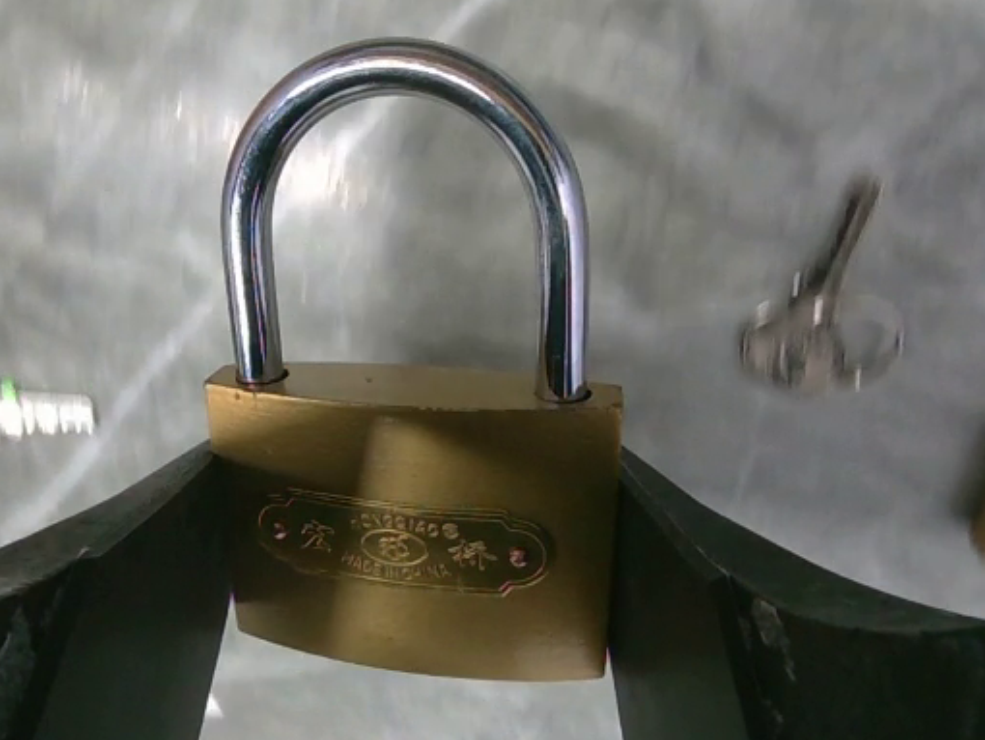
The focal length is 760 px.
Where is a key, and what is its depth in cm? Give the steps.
Position in the image: (790, 342)
Endpoints: (807, 270), (903, 341)
Span in the image = √((903 - 807)² + (341 - 270)²) = 119 px
Physical span ≈ 2.5 cm
Distance from the camera = focal length · physical span / span in the image = 760 · 2.5 / 119 = 16.0 cm
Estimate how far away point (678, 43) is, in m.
0.135
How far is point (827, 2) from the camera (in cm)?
12.8
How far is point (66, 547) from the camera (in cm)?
8.8
